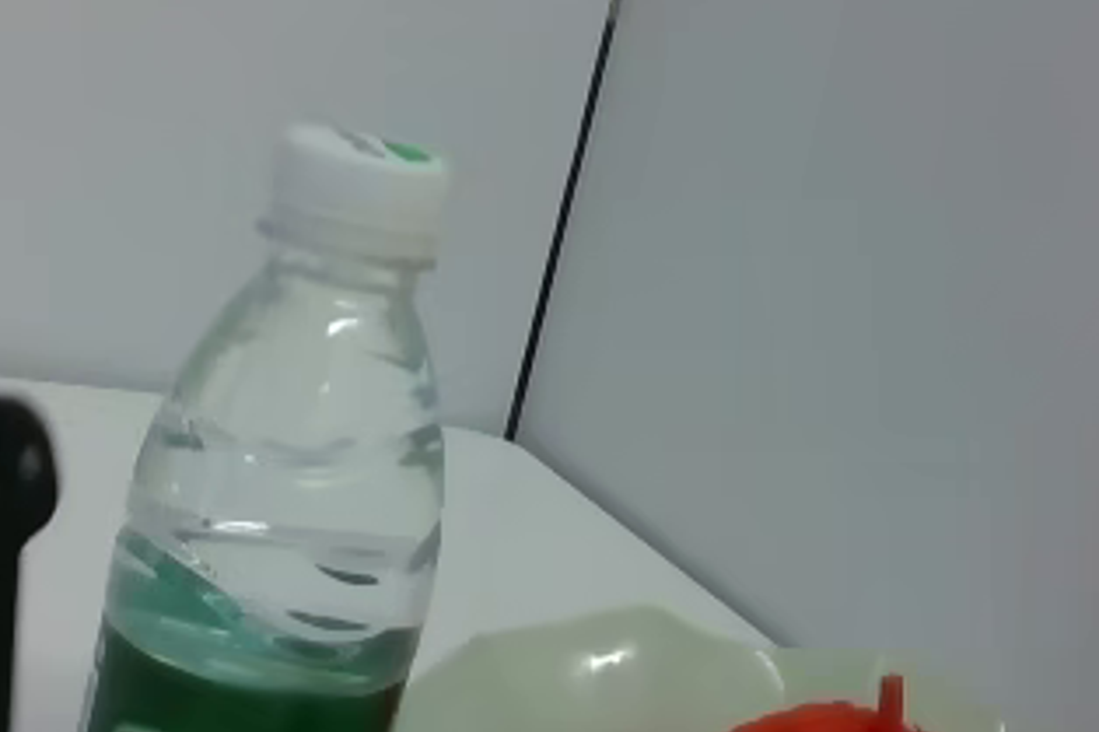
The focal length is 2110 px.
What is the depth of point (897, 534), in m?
0.690
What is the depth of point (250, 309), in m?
0.387
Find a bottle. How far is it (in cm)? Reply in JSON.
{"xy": [281, 516], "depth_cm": 37.7}
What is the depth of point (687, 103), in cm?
83.1
